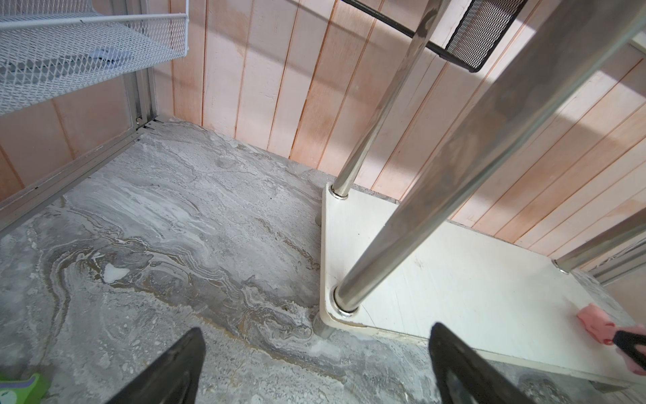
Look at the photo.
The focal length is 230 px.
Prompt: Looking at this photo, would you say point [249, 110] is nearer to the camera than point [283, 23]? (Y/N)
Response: N

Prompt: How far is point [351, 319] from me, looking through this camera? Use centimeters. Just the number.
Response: 20.7

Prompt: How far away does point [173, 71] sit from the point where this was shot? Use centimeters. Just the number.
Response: 40.5

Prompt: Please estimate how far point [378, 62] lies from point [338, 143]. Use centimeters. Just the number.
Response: 14.9

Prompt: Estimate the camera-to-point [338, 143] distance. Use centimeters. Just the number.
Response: 46.7

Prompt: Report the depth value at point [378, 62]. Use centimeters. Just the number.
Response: 38.3

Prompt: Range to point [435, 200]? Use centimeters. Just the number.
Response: 12.7

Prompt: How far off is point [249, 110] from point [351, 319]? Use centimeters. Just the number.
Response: 39.0

